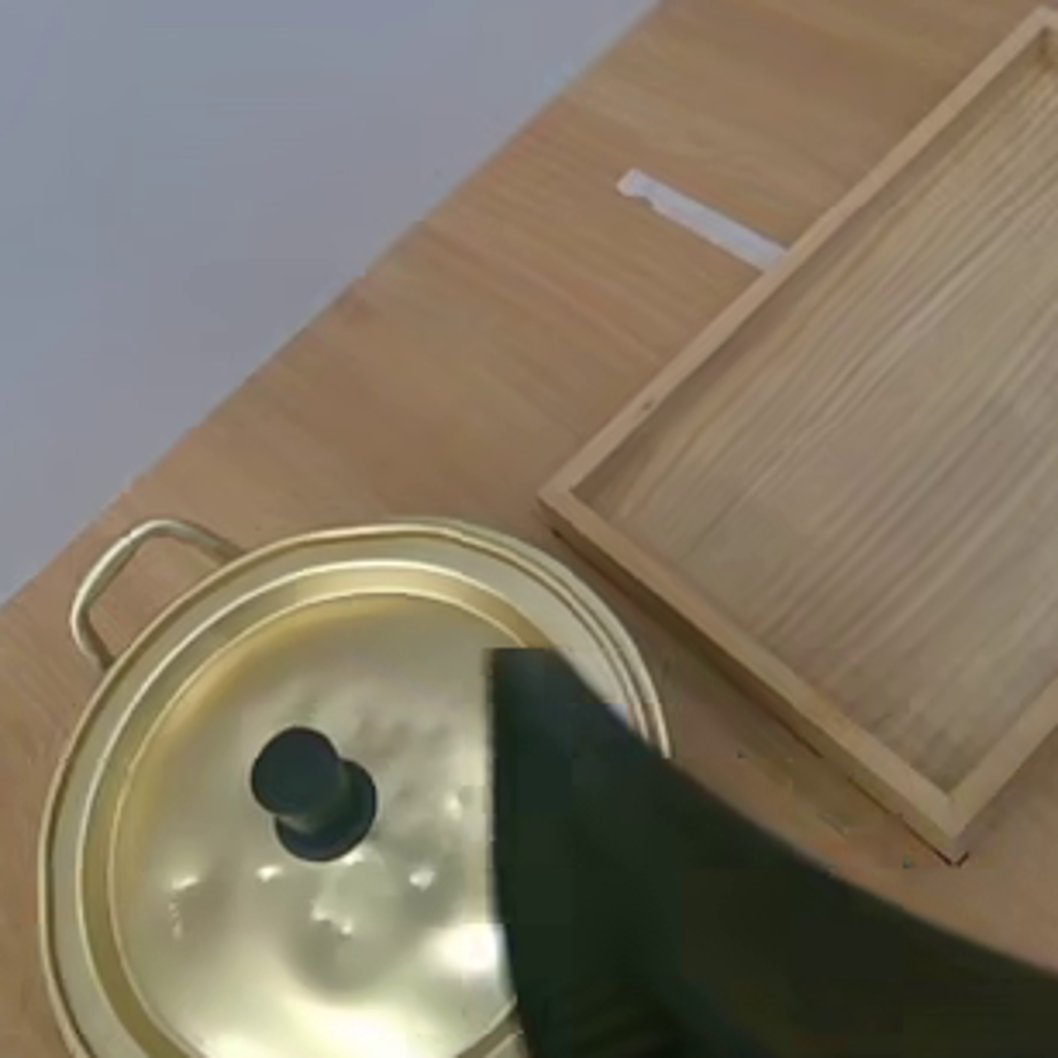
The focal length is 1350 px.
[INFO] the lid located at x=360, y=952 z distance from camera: 32 cm
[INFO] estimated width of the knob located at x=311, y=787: 2 cm
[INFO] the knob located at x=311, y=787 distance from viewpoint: 33 cm
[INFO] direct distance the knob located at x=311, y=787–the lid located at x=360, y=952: 4 cm
